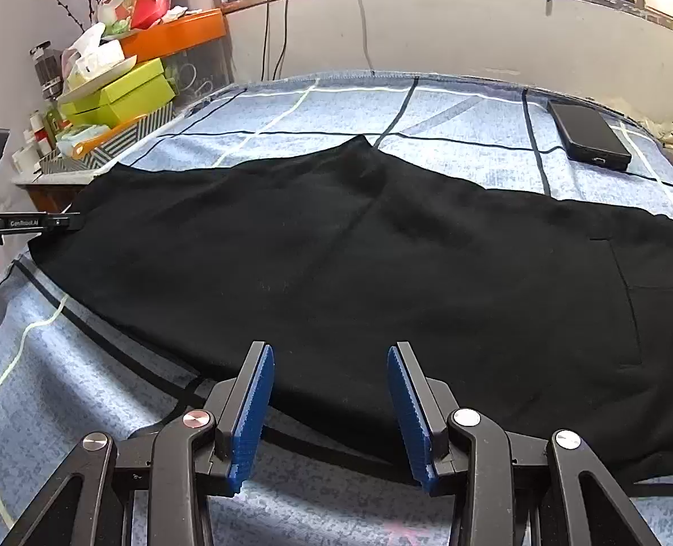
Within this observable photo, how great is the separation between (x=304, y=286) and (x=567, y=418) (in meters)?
0.15

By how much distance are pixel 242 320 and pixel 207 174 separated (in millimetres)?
209

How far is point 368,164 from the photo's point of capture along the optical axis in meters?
0.27

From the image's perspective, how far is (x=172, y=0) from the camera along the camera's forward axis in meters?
0.62

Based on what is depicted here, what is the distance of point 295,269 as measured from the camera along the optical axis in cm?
20.6

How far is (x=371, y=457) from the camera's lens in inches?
5.09

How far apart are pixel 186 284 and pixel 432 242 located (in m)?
0.16

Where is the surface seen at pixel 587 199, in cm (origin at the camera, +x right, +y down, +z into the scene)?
(20.7, -5.9, 22.9)

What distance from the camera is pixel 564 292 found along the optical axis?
0.16 m

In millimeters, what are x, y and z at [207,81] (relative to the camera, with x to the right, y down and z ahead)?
(-313, -466, 719)

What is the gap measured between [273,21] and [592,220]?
785mm

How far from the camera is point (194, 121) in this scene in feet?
1.67

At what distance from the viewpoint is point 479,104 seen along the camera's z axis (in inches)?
15.35

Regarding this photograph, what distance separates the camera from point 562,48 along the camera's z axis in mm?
458

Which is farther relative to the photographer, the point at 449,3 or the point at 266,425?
the point at 449,3

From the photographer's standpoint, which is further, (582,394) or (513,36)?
(513,36)

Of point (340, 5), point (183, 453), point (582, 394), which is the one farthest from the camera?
point (340, 5)

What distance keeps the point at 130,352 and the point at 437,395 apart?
0.18m

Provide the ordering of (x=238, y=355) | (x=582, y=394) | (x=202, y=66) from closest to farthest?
1. (x=582, y=394)
2. (x=238, y=355)
3. (x=202, y=66)

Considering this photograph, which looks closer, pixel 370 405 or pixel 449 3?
pixel 370 405

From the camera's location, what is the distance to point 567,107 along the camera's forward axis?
0.35 metres

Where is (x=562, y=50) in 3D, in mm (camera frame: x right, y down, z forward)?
(436, -419, 461)

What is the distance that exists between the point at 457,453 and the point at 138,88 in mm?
742
